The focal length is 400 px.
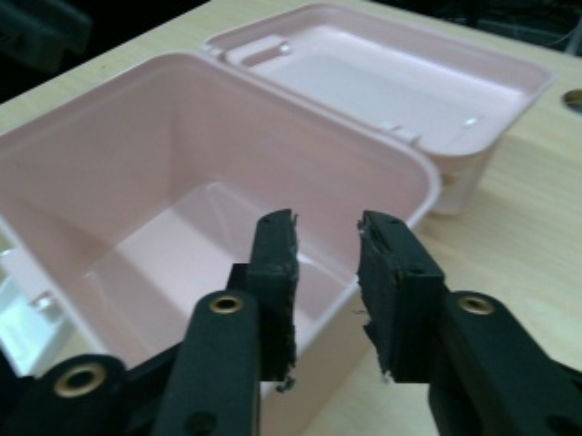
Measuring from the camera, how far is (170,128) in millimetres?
308

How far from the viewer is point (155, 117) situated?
11.62 inches

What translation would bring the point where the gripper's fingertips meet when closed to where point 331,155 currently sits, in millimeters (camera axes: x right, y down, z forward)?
(15, -43, 121)

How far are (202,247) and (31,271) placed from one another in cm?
15.5

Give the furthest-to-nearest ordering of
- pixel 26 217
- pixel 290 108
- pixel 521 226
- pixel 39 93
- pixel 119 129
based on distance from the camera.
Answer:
pixel 39 93 → pixel 521 226 → pixel 119 129 → pixel 26 217 → pixel 290 108

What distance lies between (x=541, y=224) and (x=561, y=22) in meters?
1.896

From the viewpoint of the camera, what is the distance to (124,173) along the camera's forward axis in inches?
11.80

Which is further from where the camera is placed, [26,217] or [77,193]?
[77,193]

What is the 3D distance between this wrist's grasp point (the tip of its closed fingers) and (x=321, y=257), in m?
0.194

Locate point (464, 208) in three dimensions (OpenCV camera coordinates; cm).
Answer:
(14.4, -0.8, 32.5)

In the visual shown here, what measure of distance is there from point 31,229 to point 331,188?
0.651ft

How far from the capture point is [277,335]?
0.076m

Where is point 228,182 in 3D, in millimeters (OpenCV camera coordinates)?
(-56, -32, 357)

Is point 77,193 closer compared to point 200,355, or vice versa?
point 200,355

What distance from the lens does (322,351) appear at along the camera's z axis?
163 millimetres

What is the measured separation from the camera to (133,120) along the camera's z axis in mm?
283

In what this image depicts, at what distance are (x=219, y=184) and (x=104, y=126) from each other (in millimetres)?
116

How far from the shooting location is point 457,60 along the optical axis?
12.40 inches

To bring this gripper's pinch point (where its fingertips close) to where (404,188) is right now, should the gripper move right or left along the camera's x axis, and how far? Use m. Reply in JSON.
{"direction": "right", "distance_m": 0.049}

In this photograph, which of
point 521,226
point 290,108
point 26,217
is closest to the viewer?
point 290,108

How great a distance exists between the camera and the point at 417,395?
0.240 metres

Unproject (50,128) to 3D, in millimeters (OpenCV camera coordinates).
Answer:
(-150, -56, 244)

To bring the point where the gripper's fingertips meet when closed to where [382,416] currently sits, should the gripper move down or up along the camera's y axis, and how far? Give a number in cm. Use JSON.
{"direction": "down", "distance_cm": 11.2}

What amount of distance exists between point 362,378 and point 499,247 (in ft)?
0.486

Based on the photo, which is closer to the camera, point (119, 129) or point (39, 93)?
point (119, 129)

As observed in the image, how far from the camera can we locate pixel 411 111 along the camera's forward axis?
274 mm

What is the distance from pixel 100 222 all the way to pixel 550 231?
35.0cm
